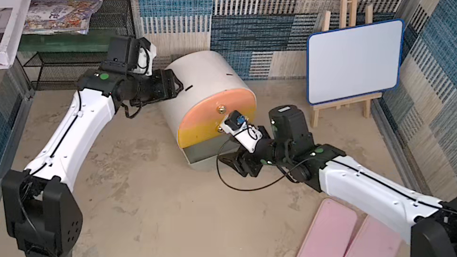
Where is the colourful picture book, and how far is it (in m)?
(48, 16), 0.859 m
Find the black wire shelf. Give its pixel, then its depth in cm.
(50, 61), 117.9 cm
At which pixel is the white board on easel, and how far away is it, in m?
(351, 62), 1.019 m
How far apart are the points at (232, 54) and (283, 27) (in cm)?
18.1
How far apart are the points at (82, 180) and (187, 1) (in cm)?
59.0
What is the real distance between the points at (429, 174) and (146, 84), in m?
0.820
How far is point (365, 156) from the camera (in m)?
1.041
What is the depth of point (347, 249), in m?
0.856
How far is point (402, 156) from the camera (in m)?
1.094
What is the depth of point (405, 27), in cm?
106.1
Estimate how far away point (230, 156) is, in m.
0.775
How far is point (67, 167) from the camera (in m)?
0.516
